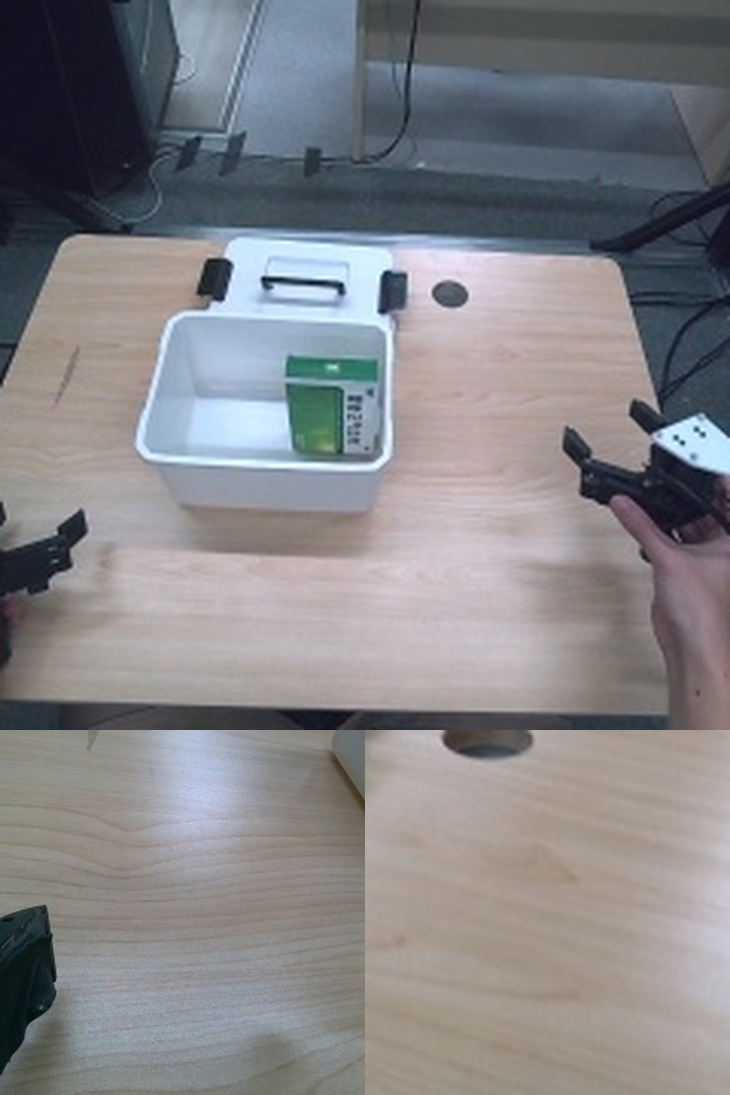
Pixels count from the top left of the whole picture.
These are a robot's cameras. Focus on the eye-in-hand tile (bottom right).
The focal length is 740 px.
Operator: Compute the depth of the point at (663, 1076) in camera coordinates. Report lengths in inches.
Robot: about 9.2 in
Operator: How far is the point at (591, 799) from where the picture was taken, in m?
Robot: about 0.353 m
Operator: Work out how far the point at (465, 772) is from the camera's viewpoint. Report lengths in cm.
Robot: about 36.5 cm
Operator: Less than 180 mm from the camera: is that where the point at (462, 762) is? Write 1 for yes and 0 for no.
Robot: 0
